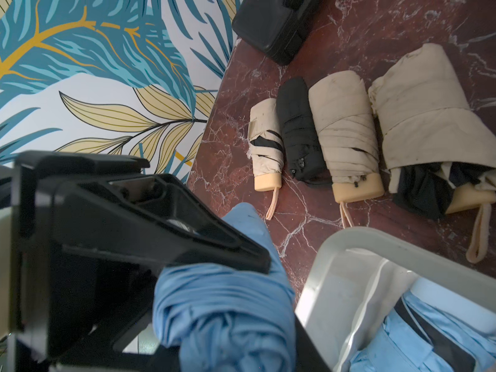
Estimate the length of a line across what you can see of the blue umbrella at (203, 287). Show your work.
Physical span ≈ 4.9 cm
Edge pixels: (155, 287), (291, 287)
Apparent span = 291 - 155 = 136 px
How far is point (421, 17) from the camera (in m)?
0.262
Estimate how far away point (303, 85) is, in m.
0.333
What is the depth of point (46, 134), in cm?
49.0
